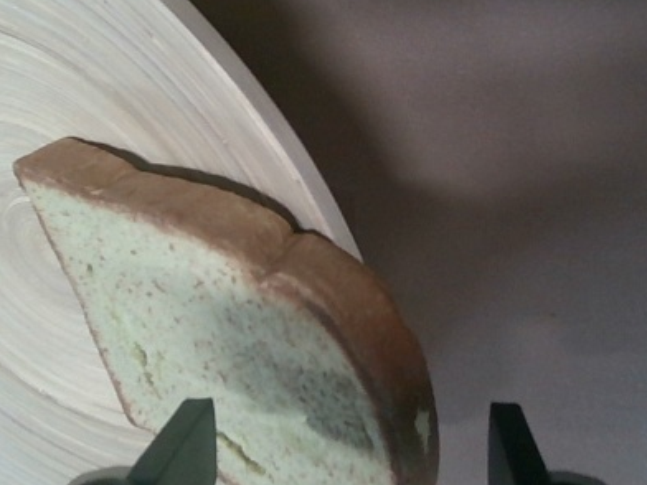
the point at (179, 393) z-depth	216 mm.
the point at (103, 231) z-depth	193 mm.
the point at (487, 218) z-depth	179 mm.
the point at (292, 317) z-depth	146 mm.
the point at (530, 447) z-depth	130 mm.
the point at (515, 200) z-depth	172 mm.
